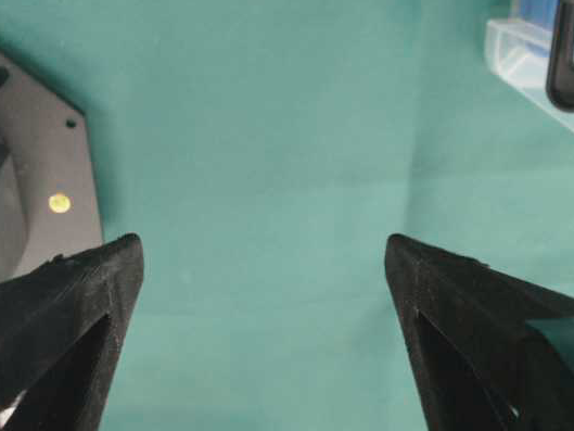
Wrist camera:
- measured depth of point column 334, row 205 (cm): 41
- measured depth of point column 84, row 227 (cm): 38
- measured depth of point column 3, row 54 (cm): 33
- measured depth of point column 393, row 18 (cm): 36
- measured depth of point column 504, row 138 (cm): 40
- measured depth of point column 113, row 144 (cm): 37
